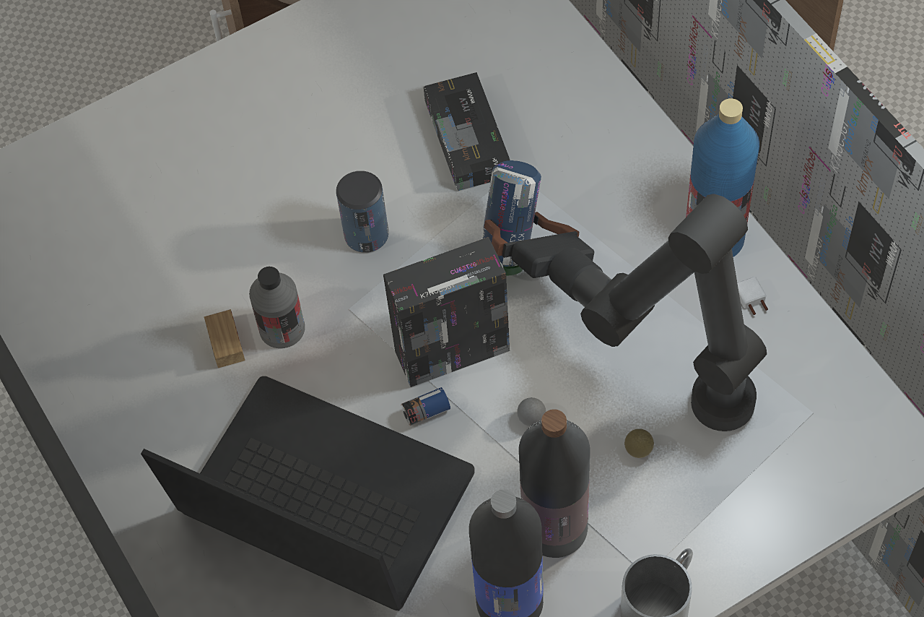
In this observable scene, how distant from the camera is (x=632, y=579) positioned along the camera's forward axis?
240.2 centimetres

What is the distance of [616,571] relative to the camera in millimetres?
2453

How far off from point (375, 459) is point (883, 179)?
2.561ft

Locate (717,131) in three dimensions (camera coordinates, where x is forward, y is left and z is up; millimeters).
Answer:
(2470, -339, 235)

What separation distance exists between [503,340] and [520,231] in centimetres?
15.6

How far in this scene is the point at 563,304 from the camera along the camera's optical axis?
266.4 centimetres

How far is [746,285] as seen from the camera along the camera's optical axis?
264.5 centimetres

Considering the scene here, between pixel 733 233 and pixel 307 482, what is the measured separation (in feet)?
2.254

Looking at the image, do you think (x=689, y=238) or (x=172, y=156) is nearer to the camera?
(x=689, y=238)

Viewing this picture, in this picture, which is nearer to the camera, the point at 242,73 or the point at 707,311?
the point at 707,311

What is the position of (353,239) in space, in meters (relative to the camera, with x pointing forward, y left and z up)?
(2.698, 0.157, 0.100)

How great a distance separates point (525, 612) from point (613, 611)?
129mm

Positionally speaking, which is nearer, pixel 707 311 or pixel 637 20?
pixel 707 311

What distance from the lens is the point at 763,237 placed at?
270.8 centimetres

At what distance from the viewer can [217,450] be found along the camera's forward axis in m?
2.558

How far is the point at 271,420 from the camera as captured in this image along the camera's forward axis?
2578mm

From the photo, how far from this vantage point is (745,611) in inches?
124.77
